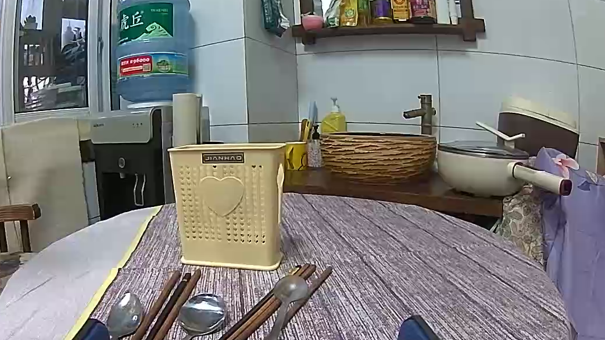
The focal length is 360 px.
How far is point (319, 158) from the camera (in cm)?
133.2
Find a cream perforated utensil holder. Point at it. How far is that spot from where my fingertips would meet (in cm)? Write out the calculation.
Where the fingertips would meet: pixel (254, 316), depth ≈ 12.9 cm
Cream perforated utensil holder: pixel (229, 206), depth ≈ 43.8 cm
Ahead = object depth − fingertip depth = 43.8 − 12.9 = 30.9 cm
Right of the fingertips ≈ -2.9 cm
Down from the fingertips ≈ -5.1 cm
Straight-line distance = √(ahead² + right² + down²) = √(30.9² + (-2.9)² + (-5.1)²) = 31.5 cm
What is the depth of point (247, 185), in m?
0.425
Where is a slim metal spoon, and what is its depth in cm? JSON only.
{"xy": [281, 319], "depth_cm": 33.2}
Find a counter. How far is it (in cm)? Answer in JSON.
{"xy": [397, 185], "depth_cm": 95.3}
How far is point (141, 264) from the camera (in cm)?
47.6
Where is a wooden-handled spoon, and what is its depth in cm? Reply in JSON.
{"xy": [182, 336], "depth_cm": 30.8}
